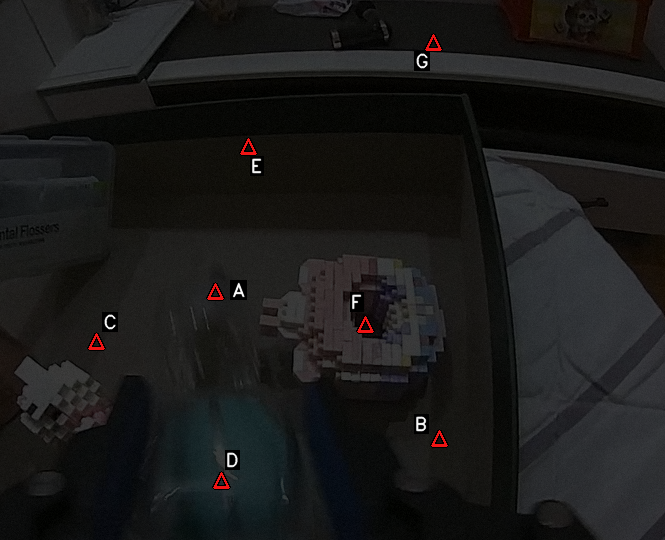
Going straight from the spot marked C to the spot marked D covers 140 mm.
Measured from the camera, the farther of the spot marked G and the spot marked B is the spot marked G.
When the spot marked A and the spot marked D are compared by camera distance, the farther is the spot marked A.
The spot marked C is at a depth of 195 mm.
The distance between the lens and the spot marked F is 169 mm.
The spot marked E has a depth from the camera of 218 mm.
